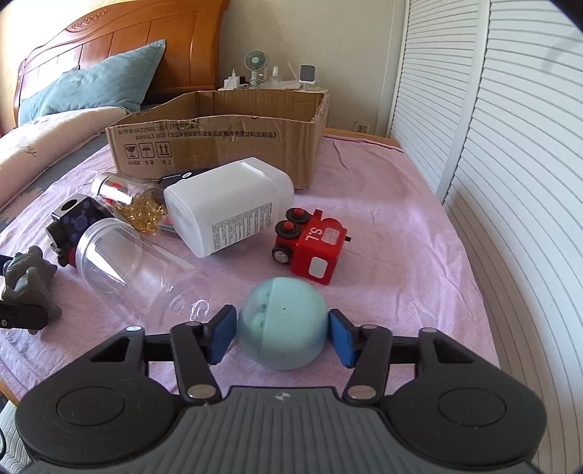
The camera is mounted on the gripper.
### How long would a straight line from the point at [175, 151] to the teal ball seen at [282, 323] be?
0.227 m

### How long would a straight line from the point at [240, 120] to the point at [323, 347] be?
0.209 m

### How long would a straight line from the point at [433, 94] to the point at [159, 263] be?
0.933 m

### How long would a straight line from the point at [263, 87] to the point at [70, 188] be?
1.018 m

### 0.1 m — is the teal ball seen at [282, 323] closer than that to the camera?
no

